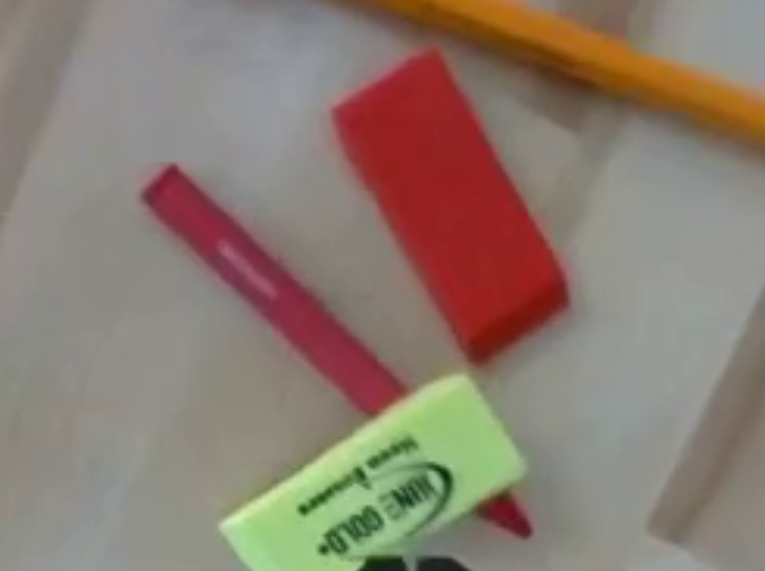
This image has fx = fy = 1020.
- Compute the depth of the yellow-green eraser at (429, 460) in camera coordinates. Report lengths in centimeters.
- Somewhere near 16.5 centimeters.
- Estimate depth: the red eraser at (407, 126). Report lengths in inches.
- I'd estimate 6.5 inches.
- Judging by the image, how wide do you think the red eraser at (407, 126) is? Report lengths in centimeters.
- Best guess: 2.1 centimeters.
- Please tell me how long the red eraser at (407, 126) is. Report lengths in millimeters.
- About 48 millimeters, I think.
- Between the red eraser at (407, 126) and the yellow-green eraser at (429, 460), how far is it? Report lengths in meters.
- ~0.054 meters
